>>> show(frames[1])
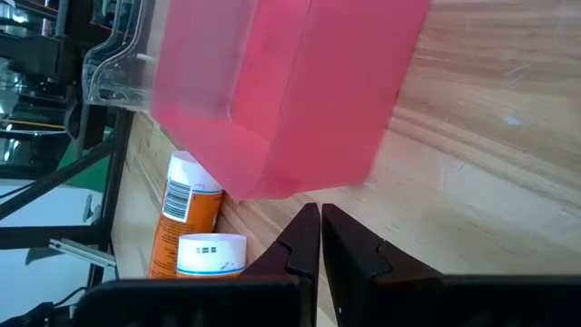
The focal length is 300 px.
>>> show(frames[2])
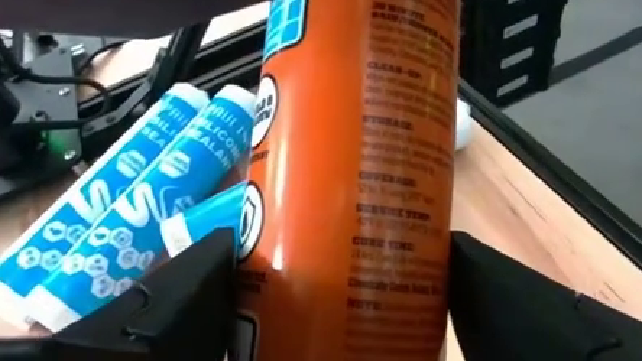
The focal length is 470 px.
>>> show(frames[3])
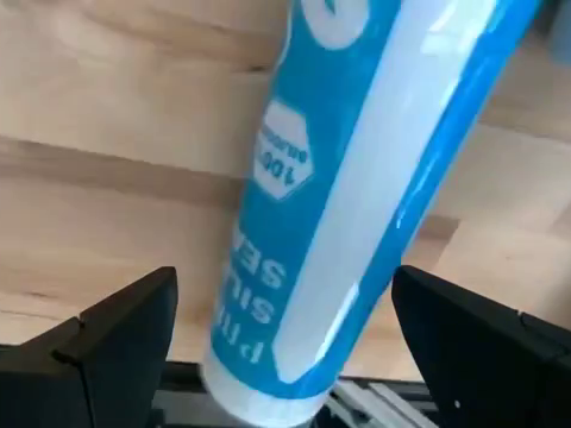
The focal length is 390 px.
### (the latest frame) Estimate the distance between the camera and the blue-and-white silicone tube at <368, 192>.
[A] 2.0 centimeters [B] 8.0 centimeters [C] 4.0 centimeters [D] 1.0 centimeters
[B]

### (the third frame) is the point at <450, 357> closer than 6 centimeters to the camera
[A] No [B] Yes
[A]

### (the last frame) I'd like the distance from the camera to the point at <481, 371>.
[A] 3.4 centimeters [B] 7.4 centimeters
[B]

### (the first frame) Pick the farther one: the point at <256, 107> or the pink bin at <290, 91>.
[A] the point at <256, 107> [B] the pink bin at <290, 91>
[A]

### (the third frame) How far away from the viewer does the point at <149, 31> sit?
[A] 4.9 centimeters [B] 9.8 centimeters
[B]

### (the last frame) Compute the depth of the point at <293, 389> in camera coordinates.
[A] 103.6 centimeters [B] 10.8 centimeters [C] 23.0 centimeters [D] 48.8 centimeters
[B]

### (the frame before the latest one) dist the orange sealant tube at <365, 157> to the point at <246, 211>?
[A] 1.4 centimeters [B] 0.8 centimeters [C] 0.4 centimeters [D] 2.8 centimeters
[D]

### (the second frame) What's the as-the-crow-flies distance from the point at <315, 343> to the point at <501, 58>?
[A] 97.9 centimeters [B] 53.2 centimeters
[B]

